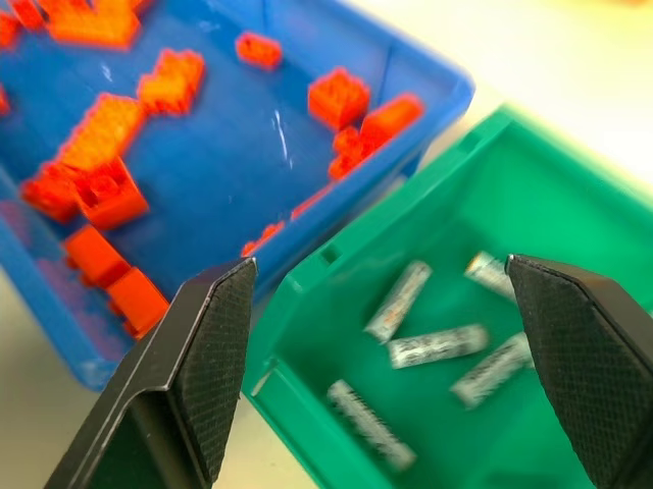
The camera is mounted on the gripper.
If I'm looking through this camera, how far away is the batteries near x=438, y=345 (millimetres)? Around 203 mm
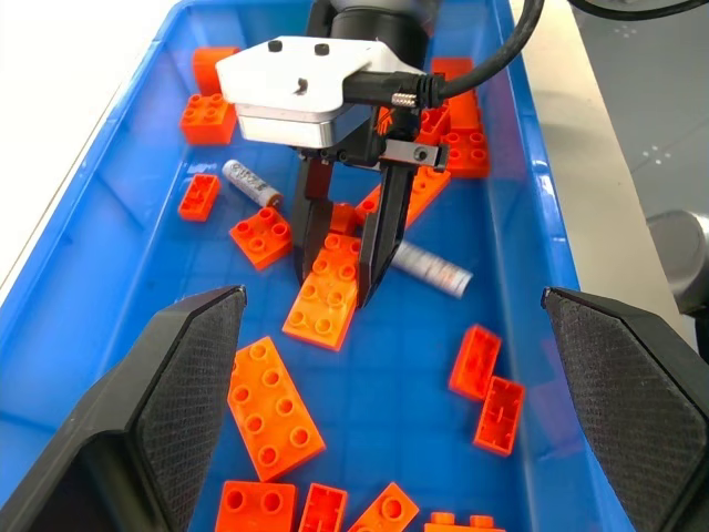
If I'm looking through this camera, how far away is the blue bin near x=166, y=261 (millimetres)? Around 250 mm
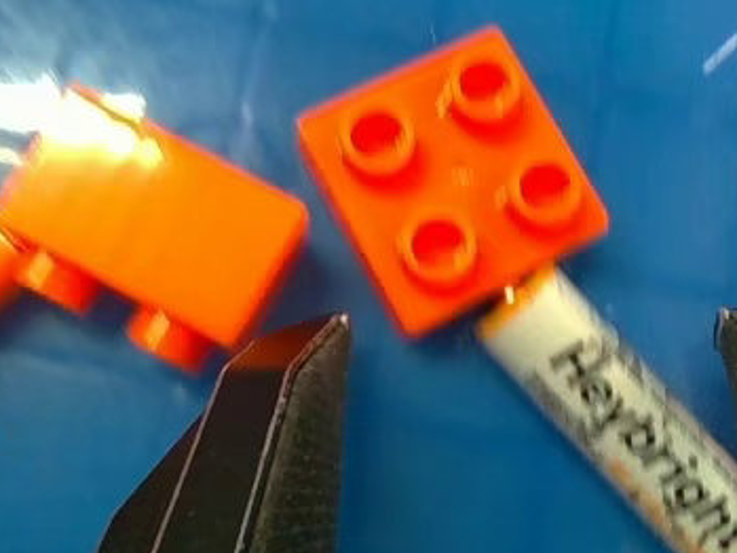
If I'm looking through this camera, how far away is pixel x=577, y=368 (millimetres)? Around 105 mm
